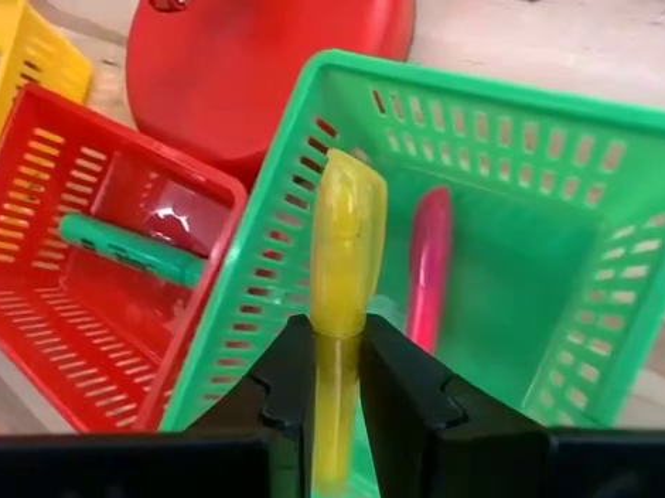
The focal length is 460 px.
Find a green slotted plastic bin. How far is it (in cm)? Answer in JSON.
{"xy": [585, 177], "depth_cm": 13.2}
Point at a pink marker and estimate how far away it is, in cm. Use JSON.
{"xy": [430, 248], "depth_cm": 16.9}
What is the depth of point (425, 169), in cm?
18.0
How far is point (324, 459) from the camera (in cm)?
10.4
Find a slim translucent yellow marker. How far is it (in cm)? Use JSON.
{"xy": [351, 203], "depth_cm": 9.3}
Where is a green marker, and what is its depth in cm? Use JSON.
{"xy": [119, 245], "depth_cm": 23.0}
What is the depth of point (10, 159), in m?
0.230
